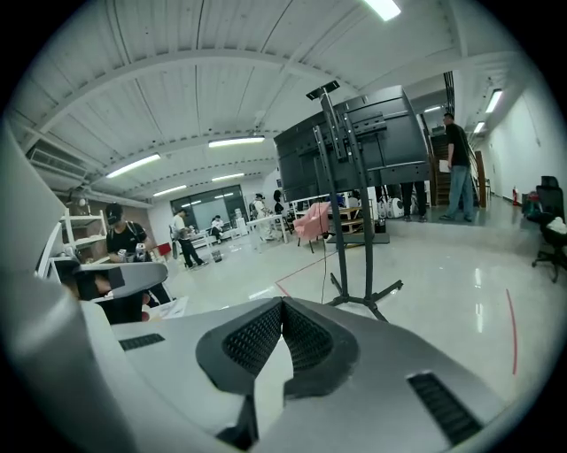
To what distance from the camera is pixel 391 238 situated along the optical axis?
219.4cm

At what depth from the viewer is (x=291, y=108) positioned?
2245 millimetres

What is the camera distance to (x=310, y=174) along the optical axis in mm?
1085

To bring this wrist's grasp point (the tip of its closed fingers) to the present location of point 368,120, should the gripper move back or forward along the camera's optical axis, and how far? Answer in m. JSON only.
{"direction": "forward", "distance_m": 0.524}

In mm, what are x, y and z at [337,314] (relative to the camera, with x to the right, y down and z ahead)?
(35, 56, 76)

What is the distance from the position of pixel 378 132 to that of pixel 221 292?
8.259 feet

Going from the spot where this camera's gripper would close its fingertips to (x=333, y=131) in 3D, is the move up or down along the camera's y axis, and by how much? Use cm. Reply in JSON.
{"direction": "up", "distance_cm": 74.6}

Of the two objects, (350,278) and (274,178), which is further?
(274,178)

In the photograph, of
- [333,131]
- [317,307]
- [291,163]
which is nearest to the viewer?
[317,307]

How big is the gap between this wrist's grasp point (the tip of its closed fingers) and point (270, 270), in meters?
2.222

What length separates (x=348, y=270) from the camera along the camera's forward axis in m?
1.649

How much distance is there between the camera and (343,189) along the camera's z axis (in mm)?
912

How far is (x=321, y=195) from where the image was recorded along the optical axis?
1.048m

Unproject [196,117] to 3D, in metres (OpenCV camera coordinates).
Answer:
(-1.569, -2.033, 1.731)

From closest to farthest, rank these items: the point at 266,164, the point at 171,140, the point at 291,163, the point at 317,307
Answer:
1. the point at 317,307
2. the point at 291,163
3. the point at 171,140
4. the point at 266,164

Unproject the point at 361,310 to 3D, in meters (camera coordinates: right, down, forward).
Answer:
(0.654, 0.678, 0.927)

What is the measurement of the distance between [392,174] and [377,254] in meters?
1.531

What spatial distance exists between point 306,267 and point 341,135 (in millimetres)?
1746

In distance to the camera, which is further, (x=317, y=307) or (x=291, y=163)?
(x=291, y=163)

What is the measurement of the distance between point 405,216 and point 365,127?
2.580m

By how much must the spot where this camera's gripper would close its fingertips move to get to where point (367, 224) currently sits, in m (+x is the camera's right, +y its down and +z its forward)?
(0.562, -0.090, 0.700)

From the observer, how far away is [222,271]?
2582mm

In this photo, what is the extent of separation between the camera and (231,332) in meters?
0.059

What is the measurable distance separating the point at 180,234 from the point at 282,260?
8.684ft

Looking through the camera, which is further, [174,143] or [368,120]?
[174,143]

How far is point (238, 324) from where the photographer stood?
6.7 centimetres

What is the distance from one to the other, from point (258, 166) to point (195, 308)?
5.036 metres
